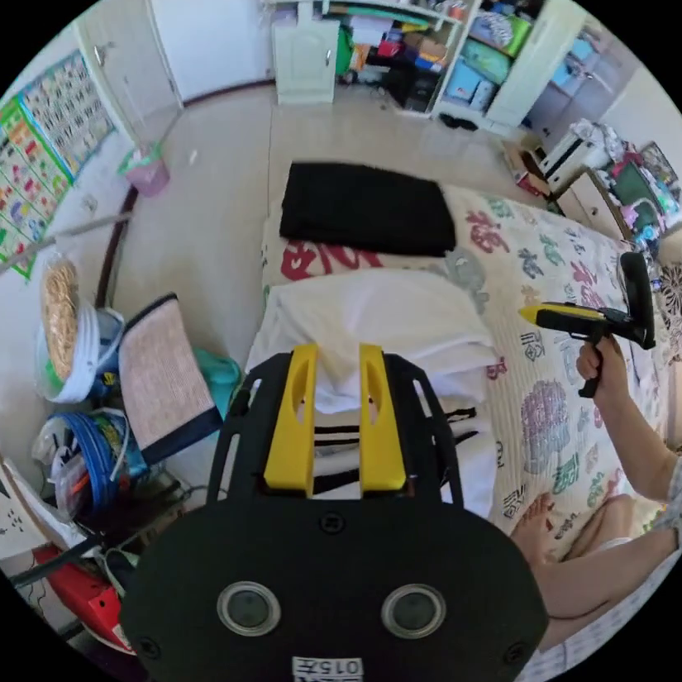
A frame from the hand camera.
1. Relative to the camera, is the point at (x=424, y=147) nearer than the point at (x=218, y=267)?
Nope
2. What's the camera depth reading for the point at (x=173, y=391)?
Roughly 53.4 centimetres.
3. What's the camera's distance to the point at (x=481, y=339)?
Maybe 34.1 centimetres.
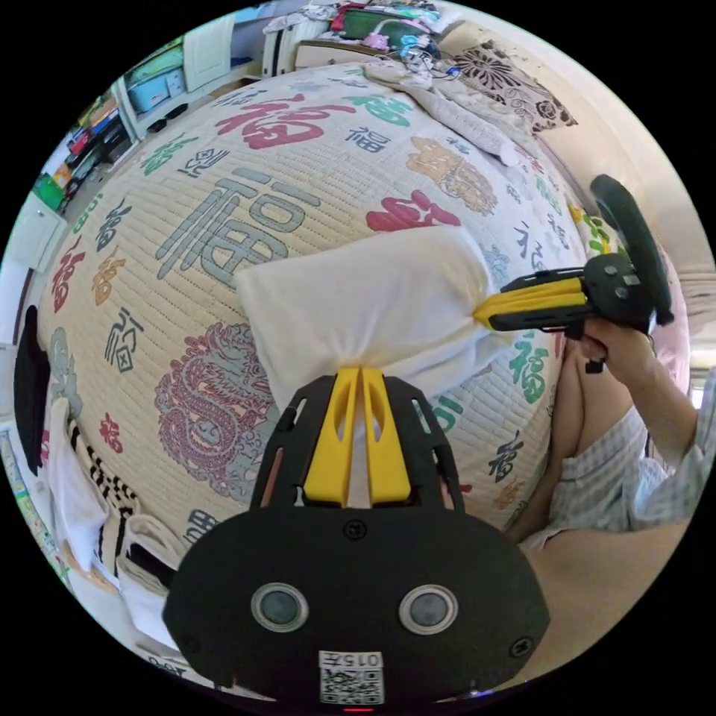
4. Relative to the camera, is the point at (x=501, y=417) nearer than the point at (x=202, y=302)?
Nope
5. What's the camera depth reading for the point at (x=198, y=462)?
Roughly 17.1 centimetres.
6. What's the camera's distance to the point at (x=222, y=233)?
Maybe 18.0 centimetres.
